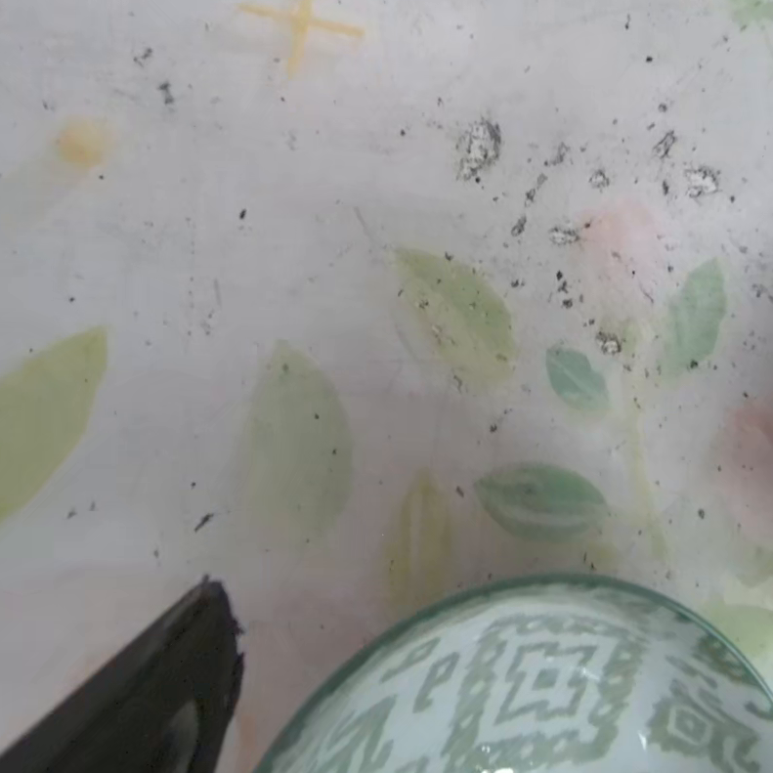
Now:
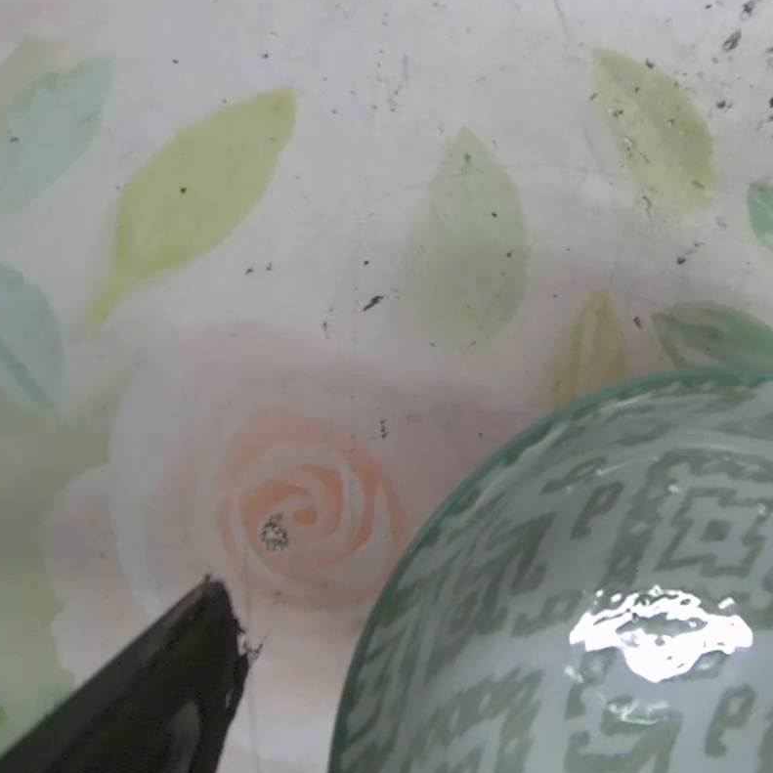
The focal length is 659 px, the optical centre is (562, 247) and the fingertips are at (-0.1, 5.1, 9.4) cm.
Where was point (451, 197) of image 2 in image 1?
[273, 407]
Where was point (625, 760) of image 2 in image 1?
out of view
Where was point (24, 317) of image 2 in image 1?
out of view
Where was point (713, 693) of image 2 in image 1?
out of view
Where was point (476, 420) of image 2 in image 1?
[317, 614]
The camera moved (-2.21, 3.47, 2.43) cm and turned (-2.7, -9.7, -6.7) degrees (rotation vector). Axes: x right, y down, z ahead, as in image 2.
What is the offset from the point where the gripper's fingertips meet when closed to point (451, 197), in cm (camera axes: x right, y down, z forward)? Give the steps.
Same point in image 1: (273, 407)
Lens distortion: small, but non-square pixels can throw off triangulation
Estimated depth ≈ 15.9 cm
Right of the camera = (x − centre x) × depth ÷ focal length = (451 − 562) × 15.9 ÷ 659 = -2.7 cm
Down from the camera = (y − centre y) × depth ÷ focal length = (197 − 247) × 15.9 ÷ 659 = -1.2 cm
From the fingertips = (right, down, depth) − fingertips = (-2.7, -1.2, 15.9) − (-0.1, 5.1, 9.4) = (-2.6, -6.3, 6.5) cm
Is that point where the fingertips would close? no
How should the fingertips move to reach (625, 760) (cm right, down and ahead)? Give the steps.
Same point in image 1: out of view, so can't triangulate
Estimated depth ≈ 13.6 cm
Right of the camera ≈ 1.3 cm
Down from the camera ≈ 9.9 cm
From the fingertips = (right, down, depth) − fingertips = (1.3, 9.9, 13.6) − (-0.1, 5.1, 9.4) = (1.4, 4.8, 4.2) cm
Is that point where the fingertips would close? no
